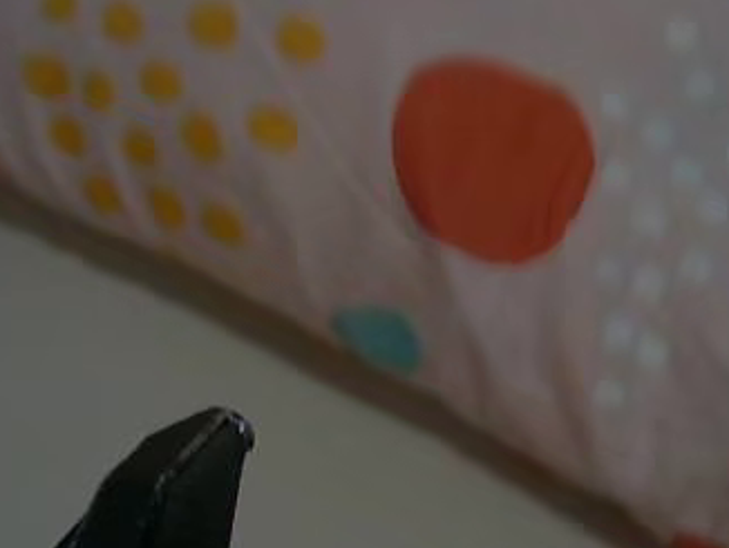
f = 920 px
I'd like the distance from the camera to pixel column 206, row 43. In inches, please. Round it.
That's 11 inches.

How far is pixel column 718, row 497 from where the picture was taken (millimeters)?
234 millimeters from the camera.

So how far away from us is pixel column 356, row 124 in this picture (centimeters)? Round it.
Pixel column 356, row 124 sits about 27 centimeters away.

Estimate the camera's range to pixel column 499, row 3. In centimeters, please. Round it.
27 centimeters or so.

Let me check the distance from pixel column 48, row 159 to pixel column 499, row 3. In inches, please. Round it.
Estimated: 6 inches.

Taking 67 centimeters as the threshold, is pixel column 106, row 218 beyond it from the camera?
No.

